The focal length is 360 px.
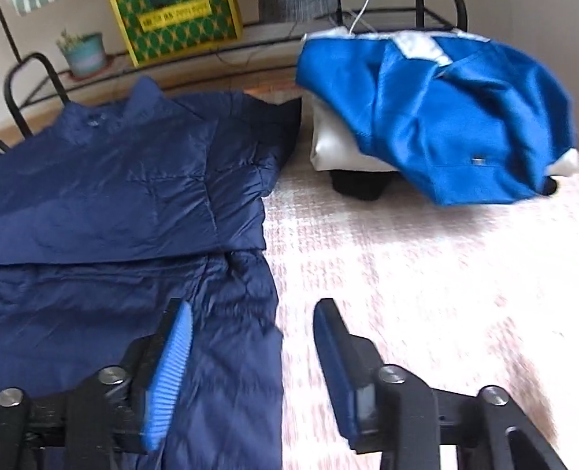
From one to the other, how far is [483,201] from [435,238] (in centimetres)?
5.6

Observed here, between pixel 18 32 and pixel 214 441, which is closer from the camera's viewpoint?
pixel 214 441

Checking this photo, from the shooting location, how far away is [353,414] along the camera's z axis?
0.233 ft

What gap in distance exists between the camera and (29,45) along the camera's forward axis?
0.949 metres

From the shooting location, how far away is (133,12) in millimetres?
747

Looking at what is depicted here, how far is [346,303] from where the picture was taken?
0.880 feet

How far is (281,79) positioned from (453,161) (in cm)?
96.4

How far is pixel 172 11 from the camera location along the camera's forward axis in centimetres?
76.7

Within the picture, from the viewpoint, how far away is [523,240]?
28.9 cm

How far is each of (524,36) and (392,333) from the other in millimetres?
1240

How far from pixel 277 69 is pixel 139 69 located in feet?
1.630

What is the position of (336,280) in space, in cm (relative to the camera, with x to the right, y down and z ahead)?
(3.8, 3.6, 28.3)

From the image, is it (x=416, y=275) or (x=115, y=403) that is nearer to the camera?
(x=115, y=403)

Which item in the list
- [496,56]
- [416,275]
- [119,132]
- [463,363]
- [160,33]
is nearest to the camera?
[463,363]

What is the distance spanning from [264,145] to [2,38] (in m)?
1.640

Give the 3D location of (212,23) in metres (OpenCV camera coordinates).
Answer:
(-0.194, -0.566, 0.817)

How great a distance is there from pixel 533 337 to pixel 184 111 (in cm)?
46.9

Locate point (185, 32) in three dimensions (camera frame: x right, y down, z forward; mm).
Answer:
(-272, -548, 819)

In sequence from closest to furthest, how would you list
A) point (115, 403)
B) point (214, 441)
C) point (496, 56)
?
point (115, 403), point (214, 441), point (496, 56)

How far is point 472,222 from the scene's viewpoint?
0.308 m

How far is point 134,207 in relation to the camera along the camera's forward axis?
1.074ft

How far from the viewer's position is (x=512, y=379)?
0.689 feet
